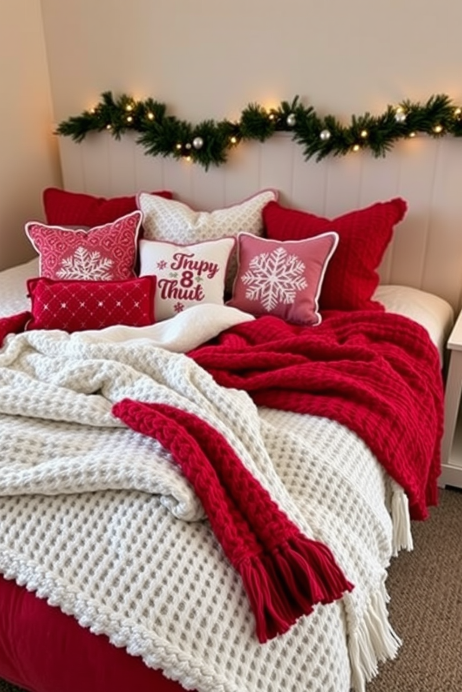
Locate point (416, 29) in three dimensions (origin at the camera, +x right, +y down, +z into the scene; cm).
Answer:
(60, -103, 188)

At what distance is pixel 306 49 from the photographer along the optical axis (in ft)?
6.68

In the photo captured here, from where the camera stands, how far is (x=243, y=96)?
2180 millimetres

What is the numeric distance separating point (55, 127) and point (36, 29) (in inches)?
14.9

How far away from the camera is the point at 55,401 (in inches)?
46.8

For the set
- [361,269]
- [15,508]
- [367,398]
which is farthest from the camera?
[361,269]

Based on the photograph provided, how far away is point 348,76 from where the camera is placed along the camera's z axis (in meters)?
2.01

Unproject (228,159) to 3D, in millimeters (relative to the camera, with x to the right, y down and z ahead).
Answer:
(-8, -729, 2266)

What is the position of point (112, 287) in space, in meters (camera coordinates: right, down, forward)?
(-0.35, -0.17, 1.72)

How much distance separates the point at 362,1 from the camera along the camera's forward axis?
1913mm

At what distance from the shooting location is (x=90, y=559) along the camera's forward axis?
909mm

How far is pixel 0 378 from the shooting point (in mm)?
1301

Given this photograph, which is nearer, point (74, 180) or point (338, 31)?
point (338, 31)

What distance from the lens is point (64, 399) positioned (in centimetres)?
119

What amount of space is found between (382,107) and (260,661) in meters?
1.80

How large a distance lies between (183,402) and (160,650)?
46cm

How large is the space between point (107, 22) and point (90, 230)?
2.95ft

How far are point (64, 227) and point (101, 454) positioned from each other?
4.57 feet

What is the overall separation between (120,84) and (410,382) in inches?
66.9

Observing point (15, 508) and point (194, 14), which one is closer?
point (15, 508)

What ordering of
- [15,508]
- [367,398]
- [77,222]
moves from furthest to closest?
[77,222] → [367,398] → [15,508]

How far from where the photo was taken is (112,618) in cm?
84

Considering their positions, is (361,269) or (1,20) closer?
(361,269)
